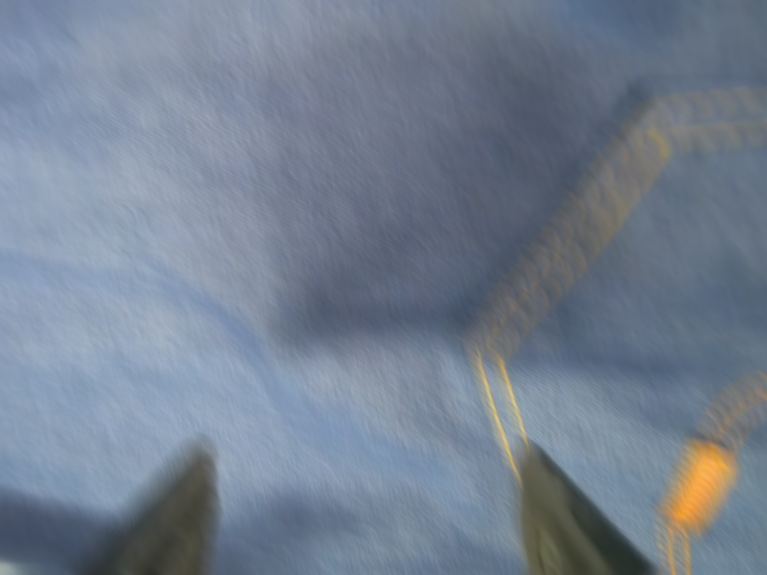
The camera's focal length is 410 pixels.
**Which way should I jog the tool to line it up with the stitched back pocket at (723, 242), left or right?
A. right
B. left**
A

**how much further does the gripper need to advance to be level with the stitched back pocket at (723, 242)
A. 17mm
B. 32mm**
B

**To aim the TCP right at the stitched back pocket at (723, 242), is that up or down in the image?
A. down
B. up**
B

